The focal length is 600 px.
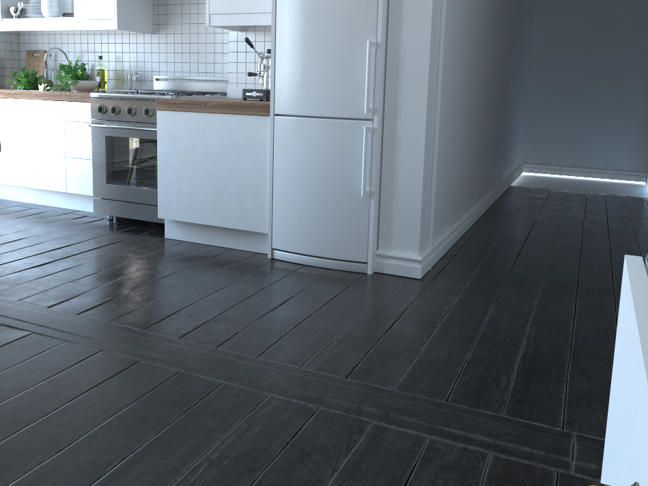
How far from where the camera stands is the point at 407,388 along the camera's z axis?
2.04 m

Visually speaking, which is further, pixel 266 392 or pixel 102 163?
pixel 102 163

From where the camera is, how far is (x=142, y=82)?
459cm

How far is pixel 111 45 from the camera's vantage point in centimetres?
464

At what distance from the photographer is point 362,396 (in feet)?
6.47

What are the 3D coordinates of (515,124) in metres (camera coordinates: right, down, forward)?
(2.06, -1.27, 6.35)

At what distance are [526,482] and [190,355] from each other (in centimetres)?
119

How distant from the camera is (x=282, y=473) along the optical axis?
5.25 feet

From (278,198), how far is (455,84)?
1.26 meters

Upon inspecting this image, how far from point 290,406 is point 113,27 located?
3.30 meters

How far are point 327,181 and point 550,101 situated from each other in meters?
4.98

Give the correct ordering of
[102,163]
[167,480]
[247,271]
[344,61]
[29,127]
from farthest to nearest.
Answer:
[29,127] > [102,163] > [247,271] > [344,61] > [167,480]

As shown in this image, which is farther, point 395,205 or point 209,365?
point 395,205

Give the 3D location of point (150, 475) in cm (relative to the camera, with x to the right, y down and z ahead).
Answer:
(-43, 58, 158)

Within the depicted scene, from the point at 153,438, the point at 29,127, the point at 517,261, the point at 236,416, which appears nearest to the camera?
the point at 153,438

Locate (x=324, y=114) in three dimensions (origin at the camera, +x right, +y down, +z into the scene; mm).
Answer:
(0, -672, 3094)

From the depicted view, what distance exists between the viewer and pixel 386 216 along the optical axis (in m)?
3.18

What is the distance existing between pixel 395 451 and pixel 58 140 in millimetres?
3683

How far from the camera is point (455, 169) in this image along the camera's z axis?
377cm

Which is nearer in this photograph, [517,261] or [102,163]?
[517,261]

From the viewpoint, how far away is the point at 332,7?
9.66 ft

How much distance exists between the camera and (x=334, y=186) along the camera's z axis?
125 inches

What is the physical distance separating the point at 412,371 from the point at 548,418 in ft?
1.55
